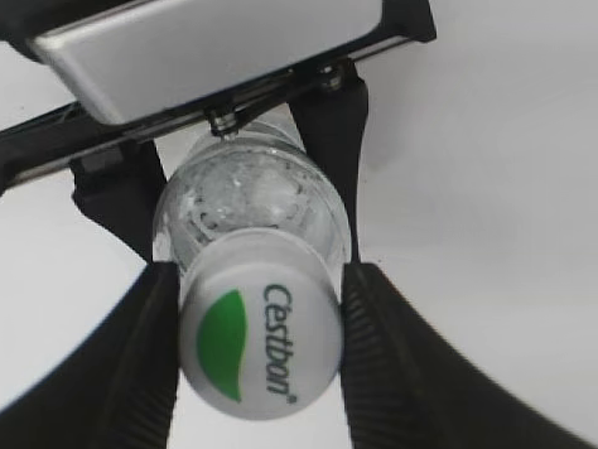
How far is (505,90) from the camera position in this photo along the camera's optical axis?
0.282 m

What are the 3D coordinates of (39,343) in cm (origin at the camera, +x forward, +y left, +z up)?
(29.7, 12.4, -5.7)

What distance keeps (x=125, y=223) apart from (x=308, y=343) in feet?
0.349

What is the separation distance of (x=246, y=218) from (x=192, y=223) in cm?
1.4

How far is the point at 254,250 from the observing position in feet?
0.380

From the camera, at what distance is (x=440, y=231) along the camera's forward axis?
0.968 ft

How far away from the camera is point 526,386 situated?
311 millimetres

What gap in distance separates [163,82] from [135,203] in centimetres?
8.1

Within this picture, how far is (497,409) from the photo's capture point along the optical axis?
2.98 inches

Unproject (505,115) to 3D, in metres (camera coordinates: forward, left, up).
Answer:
(0.285, -0.094, 0.050)

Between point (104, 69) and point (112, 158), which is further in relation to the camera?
point (112, 158)

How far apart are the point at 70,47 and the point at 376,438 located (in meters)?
0.086

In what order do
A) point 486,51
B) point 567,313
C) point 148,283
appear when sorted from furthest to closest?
point 567,313 → point 486,51 → point 148,283

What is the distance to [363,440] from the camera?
106 millimetres

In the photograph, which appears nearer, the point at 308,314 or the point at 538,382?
the point at 308,314

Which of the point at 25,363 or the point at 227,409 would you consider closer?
the point at 227,409

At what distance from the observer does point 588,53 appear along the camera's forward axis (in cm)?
28.0

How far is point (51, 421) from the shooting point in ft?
0.233

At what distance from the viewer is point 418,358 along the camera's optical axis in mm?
86

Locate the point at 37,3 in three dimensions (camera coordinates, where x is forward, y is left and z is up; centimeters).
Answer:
(11.4, 5.0, 4.2)

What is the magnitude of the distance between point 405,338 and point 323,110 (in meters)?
0.120

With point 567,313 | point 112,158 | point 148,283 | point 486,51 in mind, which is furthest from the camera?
point 567,313

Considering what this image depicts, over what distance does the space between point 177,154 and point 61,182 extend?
0.055m
